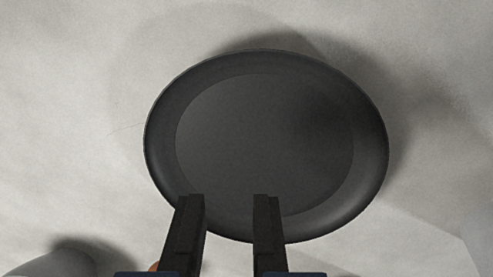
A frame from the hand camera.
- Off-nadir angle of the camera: 34 deg
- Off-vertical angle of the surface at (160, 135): 59 deg
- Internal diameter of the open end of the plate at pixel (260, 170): 6.2 inches
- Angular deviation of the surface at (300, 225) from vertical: 60 deg
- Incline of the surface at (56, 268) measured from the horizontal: 64 deg
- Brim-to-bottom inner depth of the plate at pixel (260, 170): 0.5 inches
